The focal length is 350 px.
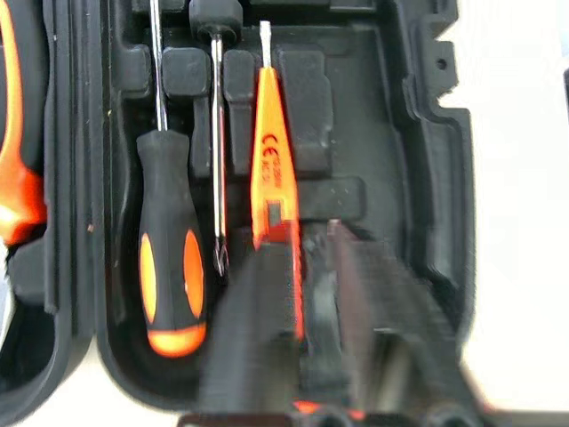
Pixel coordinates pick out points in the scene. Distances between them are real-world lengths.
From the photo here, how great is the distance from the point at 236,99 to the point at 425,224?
9.1 centimetres

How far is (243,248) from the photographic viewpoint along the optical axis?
0.454ft

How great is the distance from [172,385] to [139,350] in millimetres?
18

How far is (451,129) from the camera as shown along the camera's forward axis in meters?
0.138

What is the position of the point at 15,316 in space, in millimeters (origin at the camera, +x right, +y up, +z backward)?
(-94, -35, -123)

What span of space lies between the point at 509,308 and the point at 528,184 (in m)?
0.053

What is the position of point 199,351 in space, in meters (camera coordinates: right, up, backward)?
(-0.031, -0.051, -0.132)

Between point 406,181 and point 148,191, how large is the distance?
107 mm

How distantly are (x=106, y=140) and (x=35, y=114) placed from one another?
2.5cm

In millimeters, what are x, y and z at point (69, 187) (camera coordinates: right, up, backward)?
(-74, 10, -122)

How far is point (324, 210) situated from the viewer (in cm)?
15.3

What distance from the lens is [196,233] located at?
0.440 feet

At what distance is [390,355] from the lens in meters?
0.065

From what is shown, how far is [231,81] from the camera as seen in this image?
13.6 cm

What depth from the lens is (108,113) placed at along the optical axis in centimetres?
12.9

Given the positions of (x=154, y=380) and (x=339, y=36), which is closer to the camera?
(x=154, y=380)

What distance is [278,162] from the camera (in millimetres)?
135

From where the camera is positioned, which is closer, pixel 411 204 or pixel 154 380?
pixel 154 380

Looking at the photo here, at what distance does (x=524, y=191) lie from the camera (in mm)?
149

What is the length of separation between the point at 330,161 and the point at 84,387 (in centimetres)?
12.7
